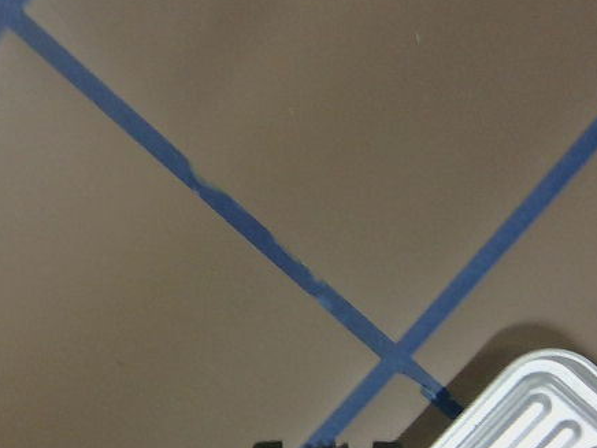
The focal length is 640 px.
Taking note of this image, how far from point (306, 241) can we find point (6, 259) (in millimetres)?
159

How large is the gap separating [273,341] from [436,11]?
0.18 metres

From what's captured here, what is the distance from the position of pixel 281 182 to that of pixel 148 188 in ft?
0.23

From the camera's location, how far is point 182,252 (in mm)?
330

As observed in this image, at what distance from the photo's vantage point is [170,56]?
322mm

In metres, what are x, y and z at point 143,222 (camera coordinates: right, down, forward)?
(-0.081, -0.001, 0.329)

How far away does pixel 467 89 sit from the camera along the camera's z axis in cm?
32.1

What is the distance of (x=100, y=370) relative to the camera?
337 millimetres

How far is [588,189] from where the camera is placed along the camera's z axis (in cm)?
32.4

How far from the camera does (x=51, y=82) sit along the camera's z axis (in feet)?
1.06

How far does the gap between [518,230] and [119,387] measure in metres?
0.22

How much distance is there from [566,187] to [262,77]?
0.531 ft

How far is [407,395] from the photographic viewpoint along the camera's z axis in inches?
13.19

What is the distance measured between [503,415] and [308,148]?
0.564ft

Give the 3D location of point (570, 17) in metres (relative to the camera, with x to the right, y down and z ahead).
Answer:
(0.132, -0.100, 0.317)

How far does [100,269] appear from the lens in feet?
1.09

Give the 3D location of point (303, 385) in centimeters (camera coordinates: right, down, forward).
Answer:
(0.3, 8.6, 33.5)

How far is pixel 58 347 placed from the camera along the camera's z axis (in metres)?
0.34
